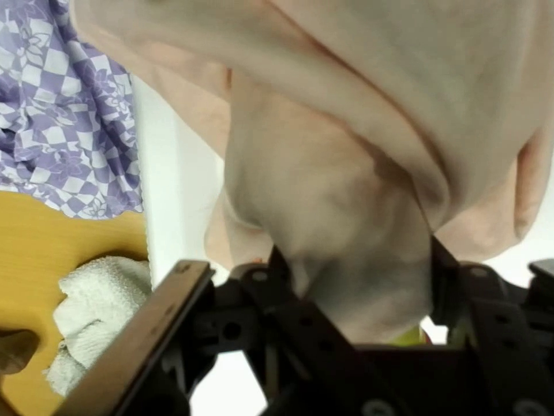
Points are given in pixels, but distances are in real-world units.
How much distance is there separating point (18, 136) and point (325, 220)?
332 millimetres

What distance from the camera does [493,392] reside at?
7.2 cm

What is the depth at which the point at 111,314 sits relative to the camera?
428 mm

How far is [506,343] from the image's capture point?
86mm

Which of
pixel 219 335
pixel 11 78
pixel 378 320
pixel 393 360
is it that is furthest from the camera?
pixel 11 78

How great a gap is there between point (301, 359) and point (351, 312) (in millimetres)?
53

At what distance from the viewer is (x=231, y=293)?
0.121m

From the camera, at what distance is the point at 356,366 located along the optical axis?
7.8 cm

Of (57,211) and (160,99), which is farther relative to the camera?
(57,211)

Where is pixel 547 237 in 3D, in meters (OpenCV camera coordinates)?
(0.154, 0.017, 0.241)

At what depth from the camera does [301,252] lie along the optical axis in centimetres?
13.7

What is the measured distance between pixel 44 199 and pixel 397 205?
38.8 centimetres

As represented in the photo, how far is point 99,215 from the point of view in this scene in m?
0.403

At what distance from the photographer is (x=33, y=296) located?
47.8 cm

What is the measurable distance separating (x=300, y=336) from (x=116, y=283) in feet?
1.196

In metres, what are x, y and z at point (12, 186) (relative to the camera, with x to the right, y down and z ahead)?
(-0.257, -0.020, 0.414)

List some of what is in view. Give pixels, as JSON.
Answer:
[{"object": "yellow container", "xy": [411, 335]}, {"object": "shirt", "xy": [327, 151]}]

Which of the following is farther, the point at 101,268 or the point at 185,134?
the point at 101,268
